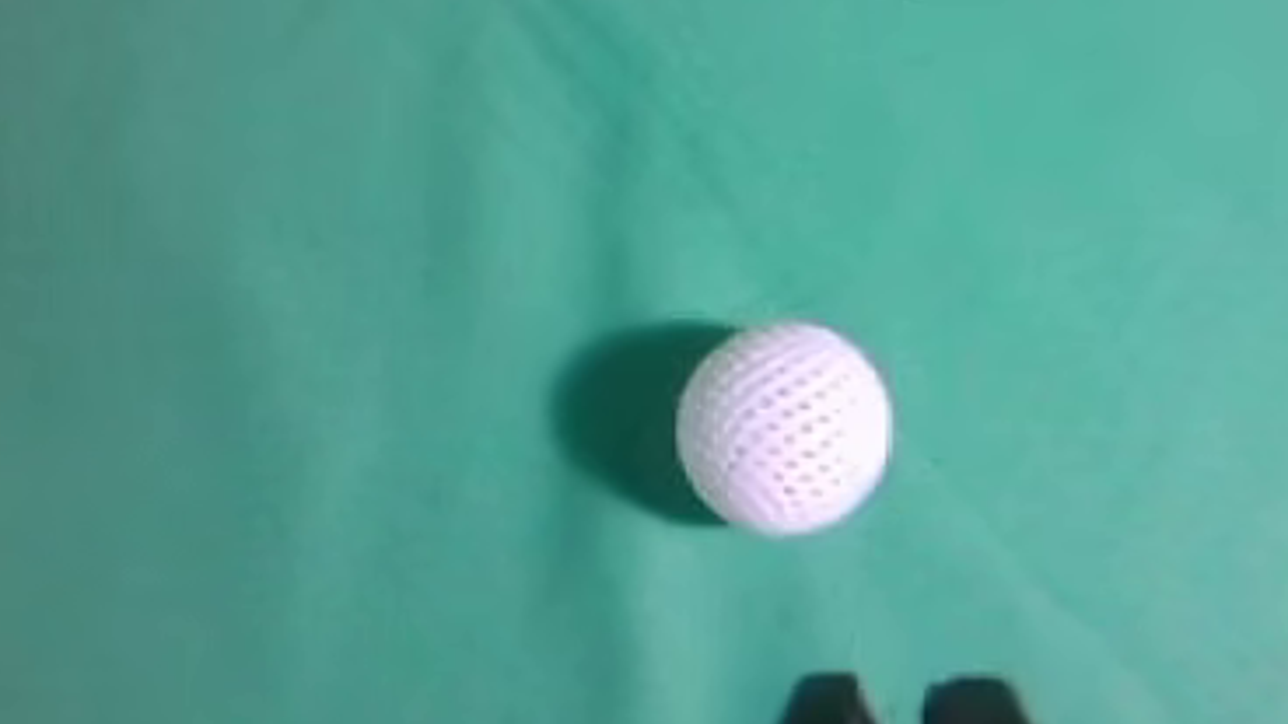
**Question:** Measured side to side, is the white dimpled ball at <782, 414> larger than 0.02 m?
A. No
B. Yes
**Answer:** B. Yes

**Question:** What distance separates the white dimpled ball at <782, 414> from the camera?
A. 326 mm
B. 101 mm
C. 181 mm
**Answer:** A. 326 mm

